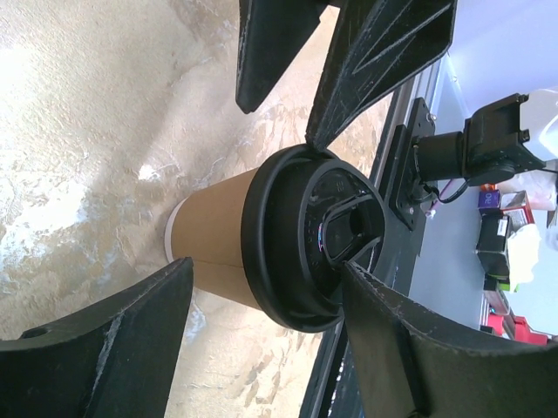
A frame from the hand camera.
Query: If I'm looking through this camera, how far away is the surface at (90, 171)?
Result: Roughly 17.3cm
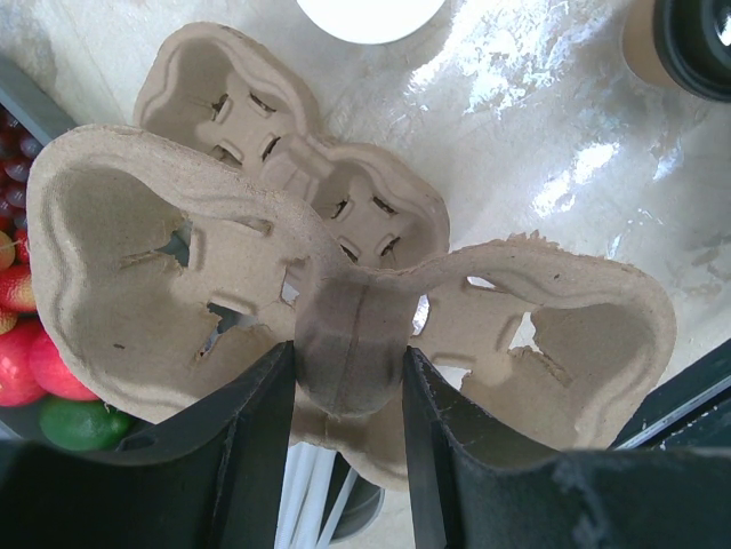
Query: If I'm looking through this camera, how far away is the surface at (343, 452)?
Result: Roughly 15.8cm
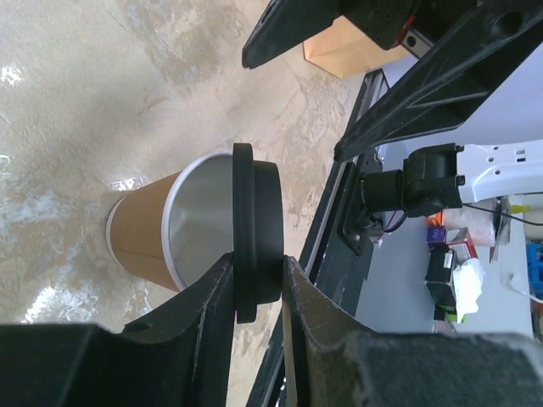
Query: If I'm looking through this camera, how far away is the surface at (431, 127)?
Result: Roughly 17.0cm
